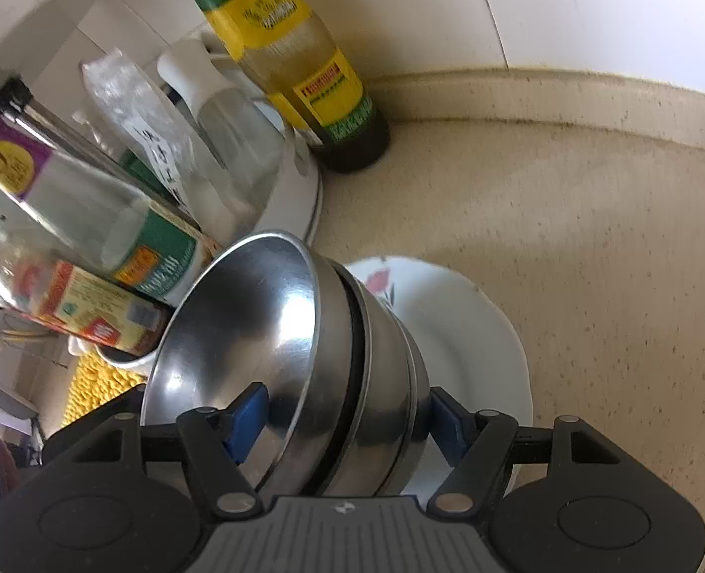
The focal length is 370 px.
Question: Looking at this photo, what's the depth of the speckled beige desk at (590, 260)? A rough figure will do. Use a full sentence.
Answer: The range from the camera to the speckled beige desk at (590, 260) is 0.19 m.

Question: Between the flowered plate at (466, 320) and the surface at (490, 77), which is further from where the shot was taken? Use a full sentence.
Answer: Given the surface at (490, 77) and the flowered plate at (466, 320), the farther one from the lens is the surface at (490, 77).

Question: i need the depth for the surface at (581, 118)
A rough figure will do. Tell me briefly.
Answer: The surface at (581, 118) sits 0.22 m from the camera.

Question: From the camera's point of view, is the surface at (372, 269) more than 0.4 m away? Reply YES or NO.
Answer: NO.

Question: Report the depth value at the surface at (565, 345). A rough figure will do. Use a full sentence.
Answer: From the viewpoint of this photo, the surface at (565, 345) is 0.18 m away.

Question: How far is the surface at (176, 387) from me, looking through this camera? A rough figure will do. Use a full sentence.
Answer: From the lens, the surface at (176, 387) is about 0.16 m away.

